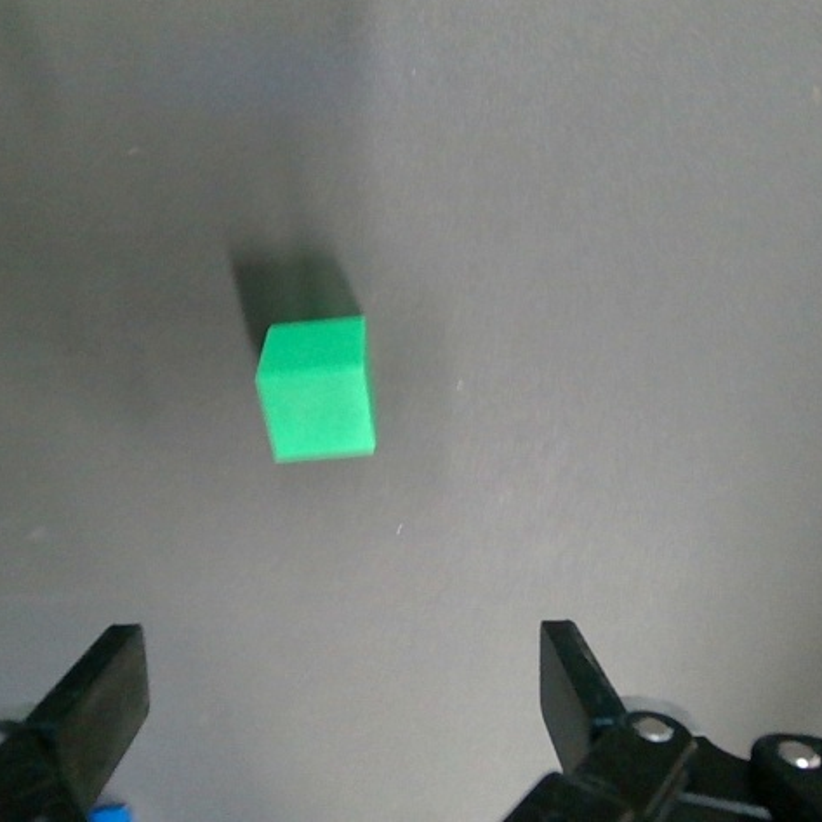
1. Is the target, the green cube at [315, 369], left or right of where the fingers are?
Hmm, left.
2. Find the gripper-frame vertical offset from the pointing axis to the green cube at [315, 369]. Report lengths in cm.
Shift 7.1 cm up.
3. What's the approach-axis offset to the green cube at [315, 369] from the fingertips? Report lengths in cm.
Around 6.0 cm forward.
